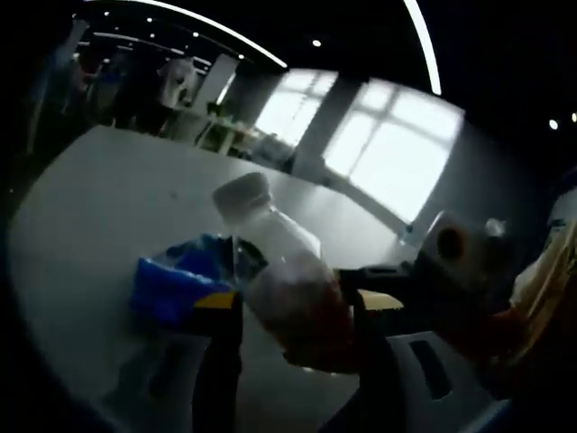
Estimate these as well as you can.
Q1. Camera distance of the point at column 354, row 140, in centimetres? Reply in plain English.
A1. The point at column 354, row 140 lies at roughly 266.7 centimetres from the camera.

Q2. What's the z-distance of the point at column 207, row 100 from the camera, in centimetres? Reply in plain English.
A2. Measured from the camera, the point at column 207, row 100 is 434.9 centimetres away.

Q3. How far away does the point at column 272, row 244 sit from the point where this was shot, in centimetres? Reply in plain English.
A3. The depth of the point at column 272, row 244 is 9.4 centimetres.

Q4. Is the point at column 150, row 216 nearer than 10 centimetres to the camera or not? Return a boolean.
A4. False

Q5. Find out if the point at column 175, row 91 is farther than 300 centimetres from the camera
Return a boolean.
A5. False

